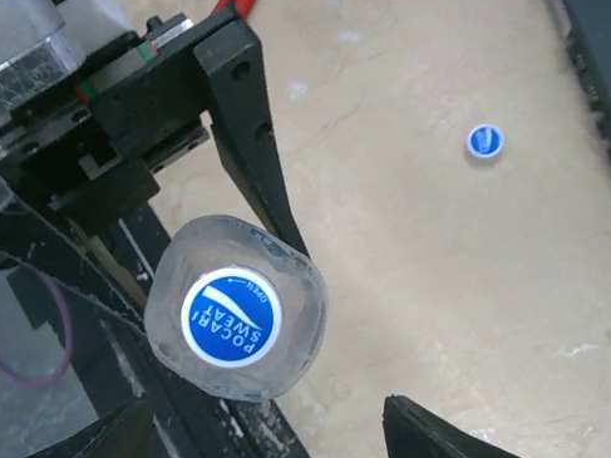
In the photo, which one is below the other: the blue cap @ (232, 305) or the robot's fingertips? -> The robot's fingertips appear below the blue cap @ (232, 305) in the photo.
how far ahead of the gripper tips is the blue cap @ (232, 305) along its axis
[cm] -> The along-axis distance from the fingertips to the blue cap @ (232, 305) works out to 2.6 centimeters.
